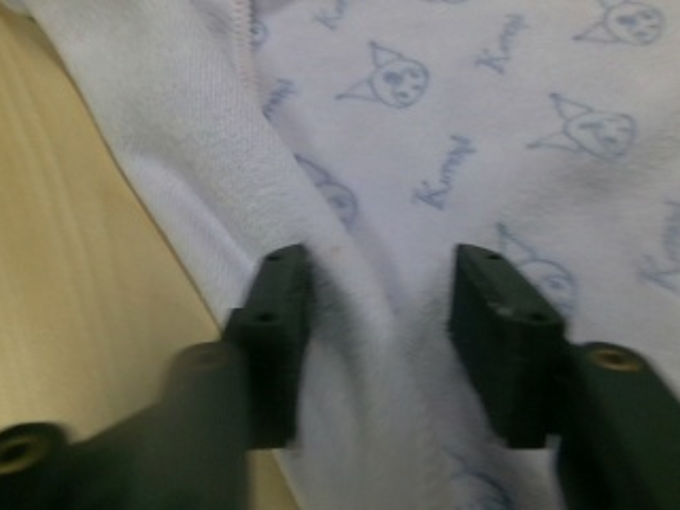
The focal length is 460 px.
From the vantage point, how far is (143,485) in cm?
4.7

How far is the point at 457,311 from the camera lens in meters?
0.091

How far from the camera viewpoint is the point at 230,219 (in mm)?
110

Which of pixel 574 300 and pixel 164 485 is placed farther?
pixel 574 300

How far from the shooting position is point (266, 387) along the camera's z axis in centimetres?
7.3

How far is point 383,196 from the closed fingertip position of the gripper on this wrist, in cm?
2.3

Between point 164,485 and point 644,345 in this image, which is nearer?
point 164,485

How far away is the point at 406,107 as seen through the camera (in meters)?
0.132

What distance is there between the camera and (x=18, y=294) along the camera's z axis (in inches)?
5.00

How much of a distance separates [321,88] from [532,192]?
2.70 inches

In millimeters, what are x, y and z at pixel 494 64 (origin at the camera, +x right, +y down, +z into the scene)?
(46, -57, 137)

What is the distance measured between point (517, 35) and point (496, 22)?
0.015 m

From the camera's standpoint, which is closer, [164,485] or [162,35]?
[164,485]

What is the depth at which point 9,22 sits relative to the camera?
17.5 centimetres

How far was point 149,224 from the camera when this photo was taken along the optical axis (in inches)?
4.71

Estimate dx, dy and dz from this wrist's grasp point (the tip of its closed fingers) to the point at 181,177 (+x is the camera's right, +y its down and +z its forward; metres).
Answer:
(-0.049, -0.026, 0.005)

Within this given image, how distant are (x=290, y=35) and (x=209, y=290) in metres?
0.100

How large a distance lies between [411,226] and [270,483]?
0.215ft

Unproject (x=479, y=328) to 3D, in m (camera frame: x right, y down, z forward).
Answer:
(0.024, 0.013, 0.081)

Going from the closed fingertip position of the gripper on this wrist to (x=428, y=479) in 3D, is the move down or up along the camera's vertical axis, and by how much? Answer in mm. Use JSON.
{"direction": "down", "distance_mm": 37}

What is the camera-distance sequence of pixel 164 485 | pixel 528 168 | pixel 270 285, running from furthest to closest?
1. pixel 528 168
2. pixel 270 285
3. pixel 164 485

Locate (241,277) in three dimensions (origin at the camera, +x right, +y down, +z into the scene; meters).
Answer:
(-0.022, 0.005, 0.104)

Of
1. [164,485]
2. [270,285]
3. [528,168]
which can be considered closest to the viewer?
[164,485]

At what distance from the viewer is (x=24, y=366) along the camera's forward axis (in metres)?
0.118

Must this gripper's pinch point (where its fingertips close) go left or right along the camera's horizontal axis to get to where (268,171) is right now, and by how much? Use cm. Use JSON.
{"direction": "left", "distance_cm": 2.6}

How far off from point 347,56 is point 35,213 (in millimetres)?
107

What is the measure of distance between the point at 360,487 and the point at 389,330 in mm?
31
